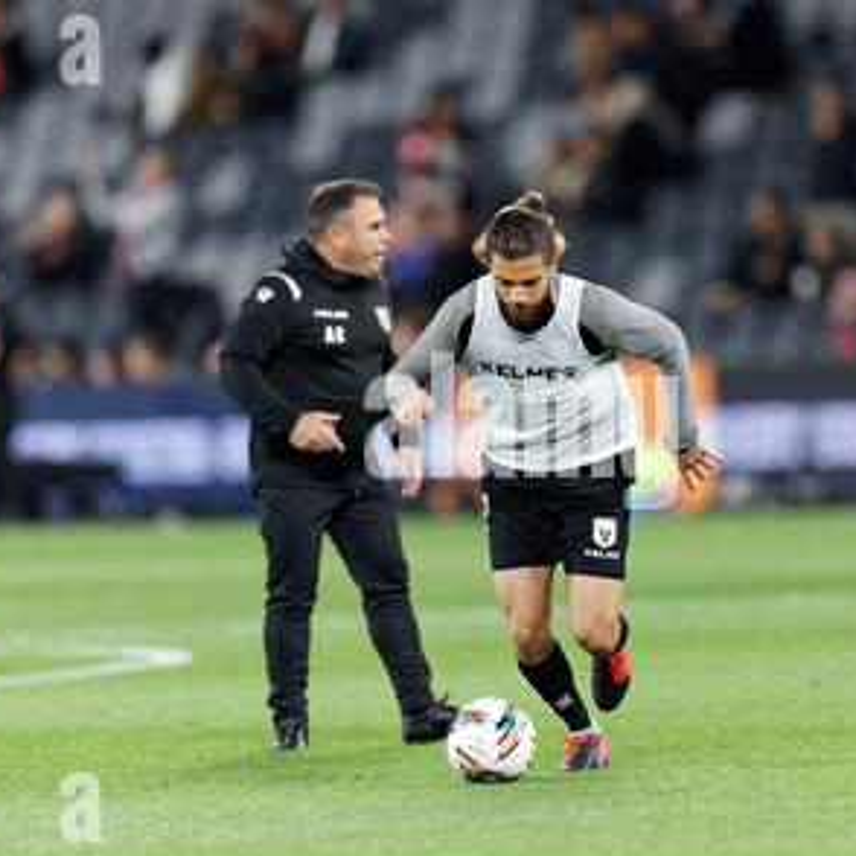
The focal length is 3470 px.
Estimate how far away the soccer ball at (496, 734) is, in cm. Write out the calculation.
Opposite edges: (446, 739), (536, 739)
True size ≈ 30.7 cm
Size in pixels = 536 - 446 = 90 px
Distance = focal length * true size / size in pixels = 3470 * 30.7 / 90 = 1183.7 cm
